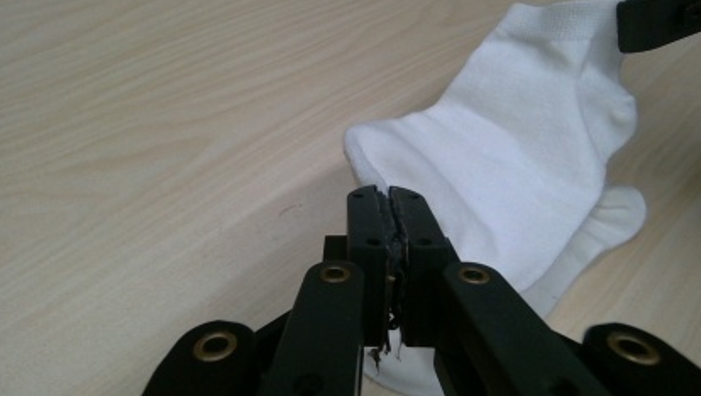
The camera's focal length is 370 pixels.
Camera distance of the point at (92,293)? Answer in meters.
0.148

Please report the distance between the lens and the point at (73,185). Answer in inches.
6.7

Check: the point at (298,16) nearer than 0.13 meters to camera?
no

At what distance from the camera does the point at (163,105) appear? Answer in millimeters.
203

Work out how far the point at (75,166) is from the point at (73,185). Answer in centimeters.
1.1

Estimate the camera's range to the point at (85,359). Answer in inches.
5.3

